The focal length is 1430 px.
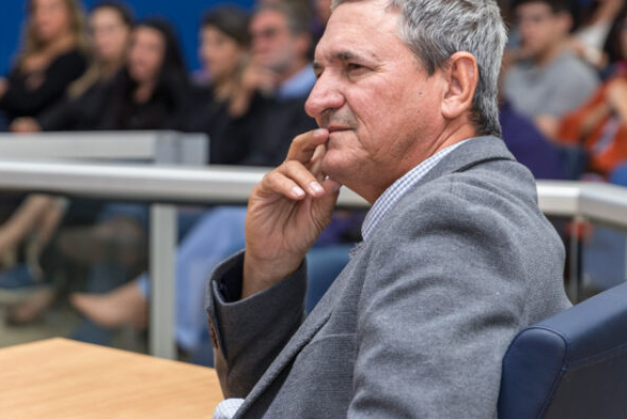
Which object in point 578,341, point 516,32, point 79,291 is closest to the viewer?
point 578,341

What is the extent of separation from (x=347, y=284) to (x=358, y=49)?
280 mm

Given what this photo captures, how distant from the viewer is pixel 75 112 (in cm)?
596

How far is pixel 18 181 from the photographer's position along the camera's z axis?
2.90 meters

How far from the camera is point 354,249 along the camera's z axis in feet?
5.34

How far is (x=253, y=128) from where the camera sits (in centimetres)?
502

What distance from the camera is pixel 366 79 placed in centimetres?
160

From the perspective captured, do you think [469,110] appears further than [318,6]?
No

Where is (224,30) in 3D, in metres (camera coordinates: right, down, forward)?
(-0.33, -0.66, 5.29)

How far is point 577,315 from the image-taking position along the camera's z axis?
1.33 meters

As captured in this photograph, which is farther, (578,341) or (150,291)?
(150,291)

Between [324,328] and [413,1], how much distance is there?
38 cm

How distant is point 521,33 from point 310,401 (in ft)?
14.7

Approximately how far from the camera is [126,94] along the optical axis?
5.89m

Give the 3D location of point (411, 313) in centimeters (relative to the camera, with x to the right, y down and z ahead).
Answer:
(9, 10, 132)

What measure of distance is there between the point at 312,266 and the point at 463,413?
1.57 meters

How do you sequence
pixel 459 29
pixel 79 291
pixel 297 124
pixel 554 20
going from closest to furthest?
pixel 459 29 → pixel 79 291 → pixel 297 124 → pixel 554 20

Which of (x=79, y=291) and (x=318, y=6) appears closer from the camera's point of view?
(x=79, y=291)

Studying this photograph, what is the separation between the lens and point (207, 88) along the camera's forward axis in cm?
554

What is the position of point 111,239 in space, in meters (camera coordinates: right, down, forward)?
(-0.42, 0.06, 2.99)

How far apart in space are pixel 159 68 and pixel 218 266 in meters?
3.92

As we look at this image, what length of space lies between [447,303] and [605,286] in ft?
4.36

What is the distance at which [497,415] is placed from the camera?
1306 millimetres
